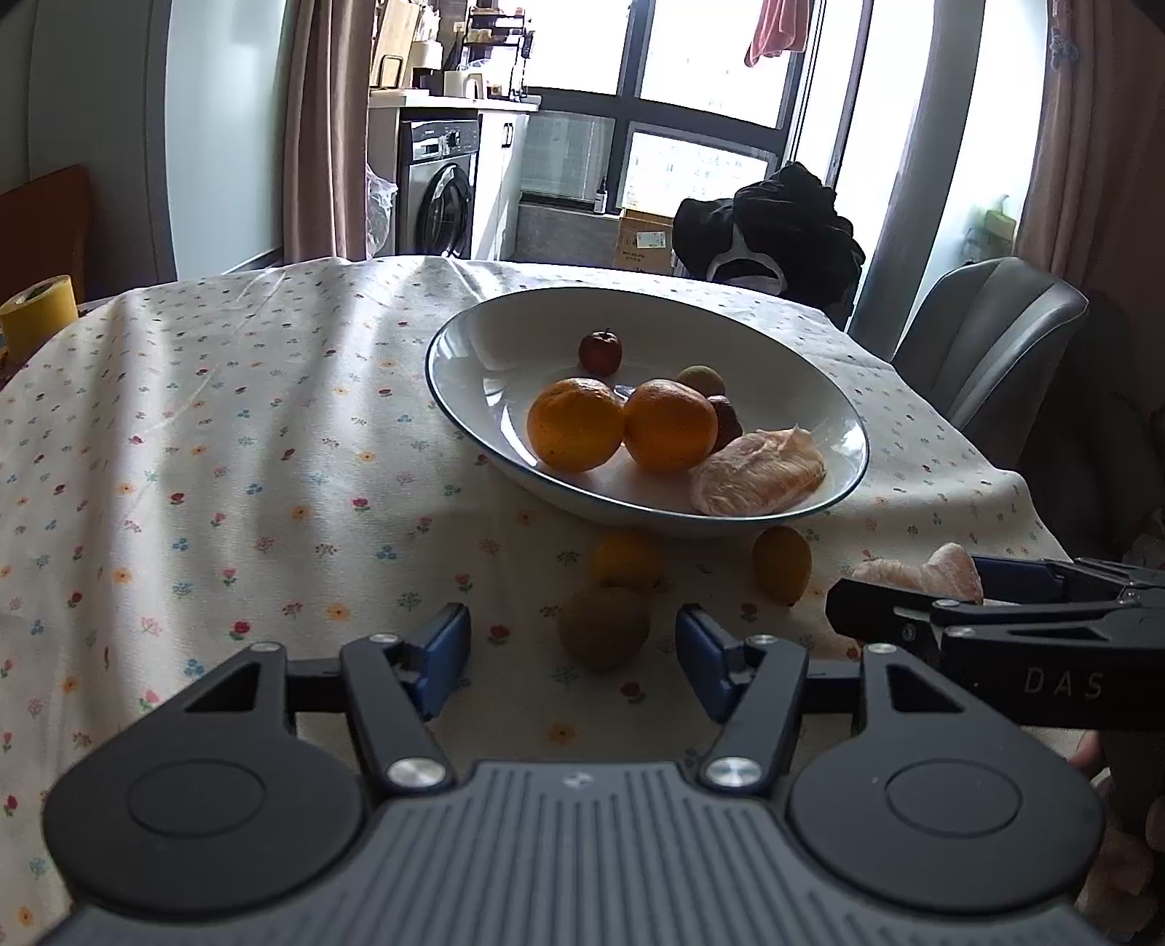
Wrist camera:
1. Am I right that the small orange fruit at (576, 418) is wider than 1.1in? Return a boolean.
true
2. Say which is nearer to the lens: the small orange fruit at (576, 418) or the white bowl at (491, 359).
small orange fruit
